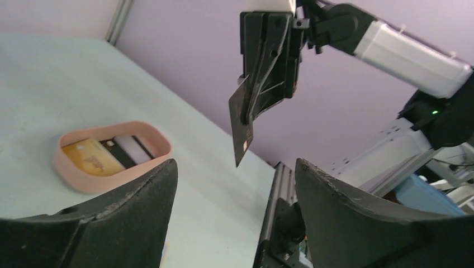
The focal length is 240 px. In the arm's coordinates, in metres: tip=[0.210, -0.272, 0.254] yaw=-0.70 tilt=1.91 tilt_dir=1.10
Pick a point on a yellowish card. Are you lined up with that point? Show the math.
Yellowish card: pixel (93, 159)
Where the gripper would land, going straight down: below the picture
Error right in the picture ≈ -0.123 m
Error up in the picture ≈ 0.188 m
Picture right, in the arm's axes = (cos(yaw), sin(yaw)) = (cos(-0.70), sin(-0.70)) = (0.765, -0.644)
Picture up, in the arm's axes = (-sin(yaw), cos(yaw)) = (0.644, 0.765)
Move = error right * picture right + error up * picture up = -0.123 * (0.765, -0.644) + 0.188 * (0.644, 0.765) = (0.027, 0.223) m
New position = tip + move = (0.210, -0.272) + (0.027, 0.223) = (0.237, -0.049) m
Distance to move = sqrt(0.027^2 + 0.223^2) = 0.225 m
Lined up (within 0.02 m)? 0.225 >= 0.02, so no
